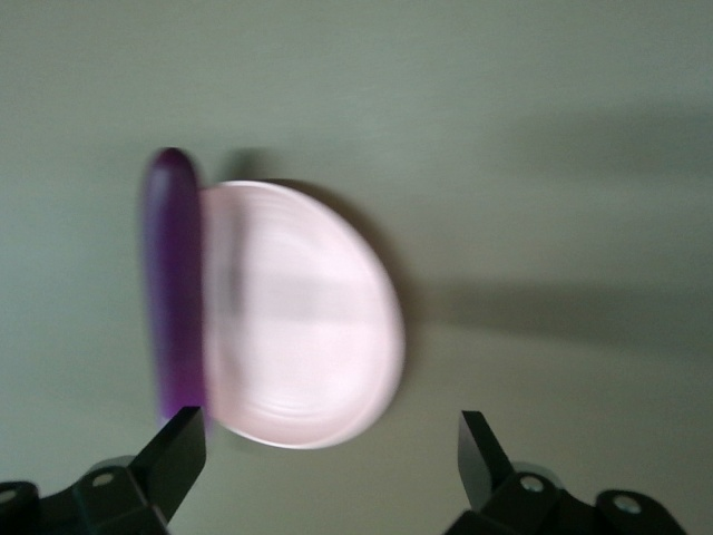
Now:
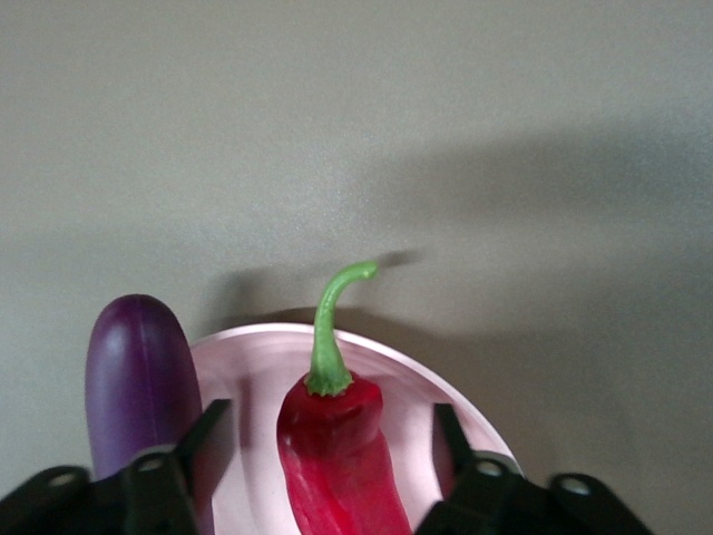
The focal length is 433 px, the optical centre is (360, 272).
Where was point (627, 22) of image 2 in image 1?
[509, 0]
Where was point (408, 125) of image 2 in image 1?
[360, 56]
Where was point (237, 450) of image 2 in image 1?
[232, 269]
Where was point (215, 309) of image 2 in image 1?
[226, 172]
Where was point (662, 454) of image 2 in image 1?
[495, 303]
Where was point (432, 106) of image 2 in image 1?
[378, 45]
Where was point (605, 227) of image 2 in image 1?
[478, 145]
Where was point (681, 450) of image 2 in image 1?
[506, 302]
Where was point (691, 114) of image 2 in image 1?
[541, 72]
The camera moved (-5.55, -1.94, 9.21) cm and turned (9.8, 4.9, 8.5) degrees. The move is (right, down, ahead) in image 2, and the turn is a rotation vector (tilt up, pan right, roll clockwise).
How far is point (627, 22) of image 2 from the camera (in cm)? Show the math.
In image 1: (509, 0)
Lens distortion: small
Without the rotation = (509, 0) rotated by (-9.8, -4.9, -8.5) degrees = (426, 84)
Shift in x = 426 - 627 = -201 px
Pixels from centre = 426 - 360 = 66 px
Depth = (focal length × move right - pixels from centre × move ahead) / shift = (433 × (-5.55) - 66 × 9.21) / (-201) = (-2403.15 - 607.86) / (-201) = -3011.01 / (-201) = 15.0 cm
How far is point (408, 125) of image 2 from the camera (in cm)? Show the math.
In image 1: (360, 56)
Lens distortion: small
Without the rotation = (360, 56) rotated by (-9.8, -4.9, -8.5) degrees = (299, 146)
Shift in x = 299 - 408 = -109 px
Pixels from centre = 299 - 360 = -61 px
Depth = (focal length × move right - pixels from centre × move ahead) / shift = (433 × (-5.55) - (-61) × 9.21) / (-109) = (-2403.15 - (-561.81)) / (-109) = -1841.34 / (-109) = 16.9 cm
